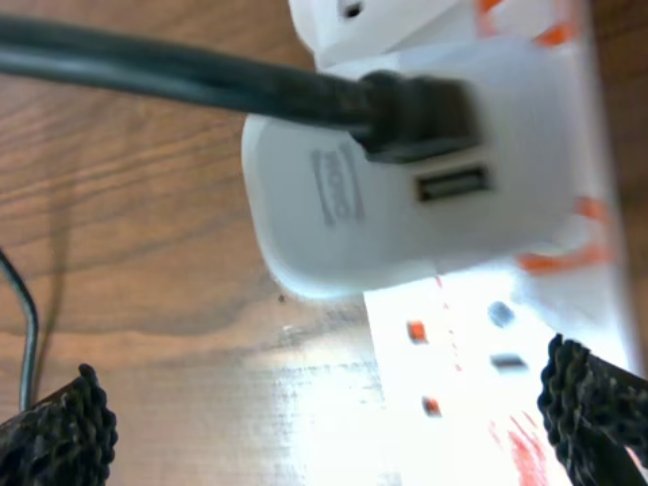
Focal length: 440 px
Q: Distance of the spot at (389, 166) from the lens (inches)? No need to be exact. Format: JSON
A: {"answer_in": 3}
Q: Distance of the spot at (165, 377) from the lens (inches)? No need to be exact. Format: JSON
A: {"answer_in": 7}
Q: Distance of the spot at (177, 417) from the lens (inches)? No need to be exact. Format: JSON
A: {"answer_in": 7}
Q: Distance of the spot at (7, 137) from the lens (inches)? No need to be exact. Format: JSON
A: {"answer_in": 8}
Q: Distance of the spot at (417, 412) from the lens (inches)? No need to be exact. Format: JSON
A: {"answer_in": 5}
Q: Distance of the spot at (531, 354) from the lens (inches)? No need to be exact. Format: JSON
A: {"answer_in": 5}
